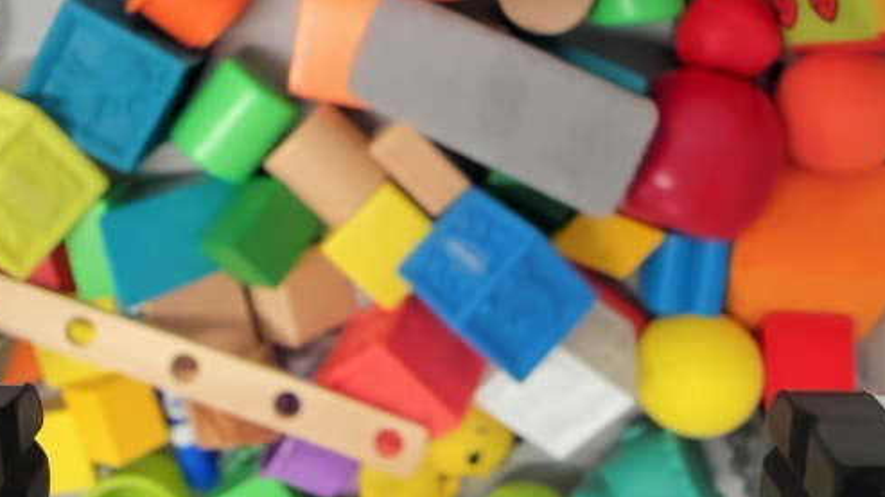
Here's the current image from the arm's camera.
1. When pixel columns are numbered from the left, which object has the smaller column index, the yellow ball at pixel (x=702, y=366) or the blue letter cube at pixel (x=487, y=270)?
(A) the yellow ball
(B) the blue letter cube
B
2. After rotating the image 180 degrees, does the yellow ball appear to the left of the blue letter cube at pixel (x=487, y=270)?
(A) yes
(B) no
A
3. In OpenGL-style texture coordinates with v = 0 at the bottom of the image, which has the smaller v, the yellow ball or the blue letter cube at pixel (x=487, y=270)?
(A) the yellow ball
(B) the blue letter cube
A
